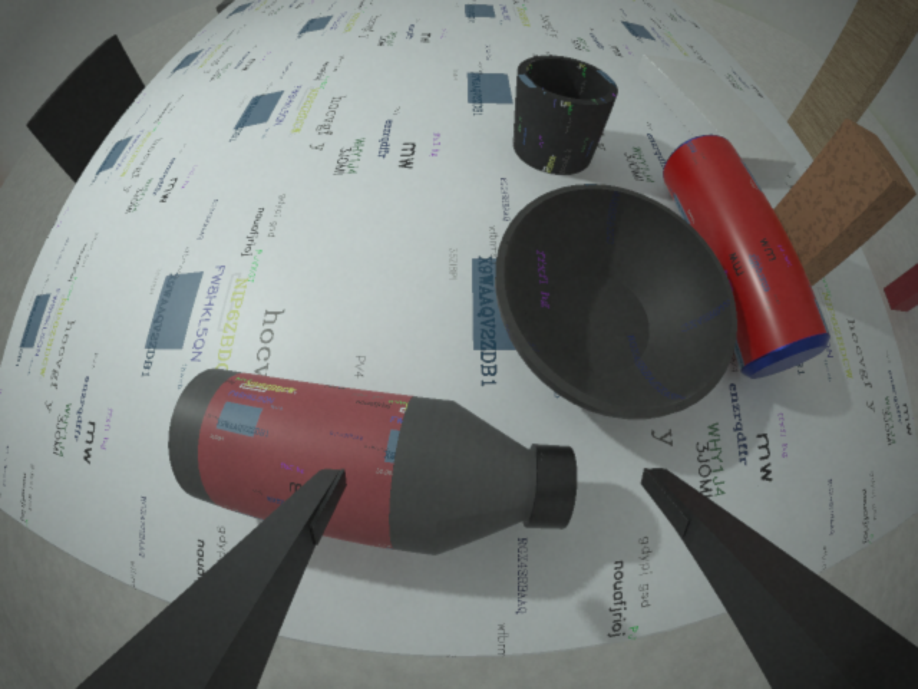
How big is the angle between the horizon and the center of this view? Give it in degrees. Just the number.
68

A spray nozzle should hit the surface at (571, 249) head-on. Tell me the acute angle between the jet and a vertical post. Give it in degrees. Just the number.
42

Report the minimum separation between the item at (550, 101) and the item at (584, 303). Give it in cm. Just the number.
4.4

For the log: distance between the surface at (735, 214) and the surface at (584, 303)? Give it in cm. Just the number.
9.3

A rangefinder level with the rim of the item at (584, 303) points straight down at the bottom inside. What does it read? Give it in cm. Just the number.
3.6

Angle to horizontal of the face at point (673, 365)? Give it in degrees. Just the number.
45

